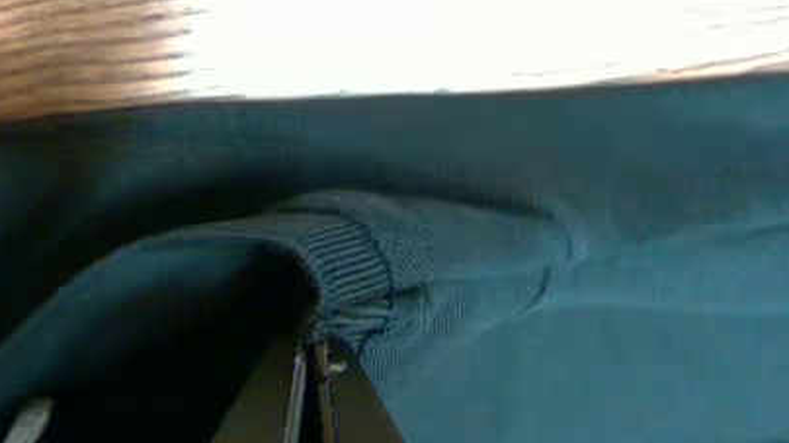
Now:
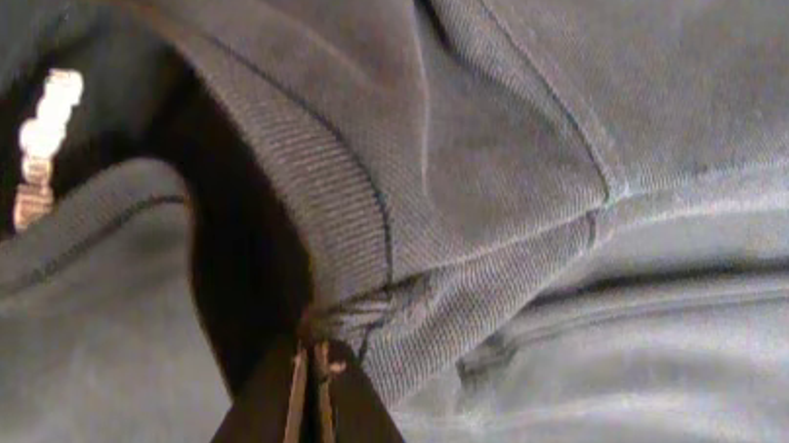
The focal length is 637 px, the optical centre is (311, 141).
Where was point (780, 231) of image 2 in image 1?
[726, 431]
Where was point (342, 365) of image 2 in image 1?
on the gripper
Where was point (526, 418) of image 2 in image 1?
out of view
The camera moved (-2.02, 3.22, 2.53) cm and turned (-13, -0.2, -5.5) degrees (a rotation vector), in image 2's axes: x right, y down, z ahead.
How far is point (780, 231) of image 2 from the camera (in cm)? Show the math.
Match in image 1: (726, 431)
Lens distortion: small
With the camera's turn undone = (726, 431) rotated by (13, 0.2, 5.5) degrees = (676, 305)
Shift in x = 676 - 780 = -104 px
Pixels from centre = 676 - 311 = 365 px
Depth = (focal length * move right - pixels from centre * move ahead) / shift = (637 * (-2.02) - 365 * 2.53) / (-104) = (-1286.74 - 923.45) / (-104) = -2210.19 / (-104) = 21.3 cm
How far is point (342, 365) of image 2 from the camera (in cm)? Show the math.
Match in image 1: it moves with the camera, so can't triangulate
Depth by eye ~ 8.0 cm
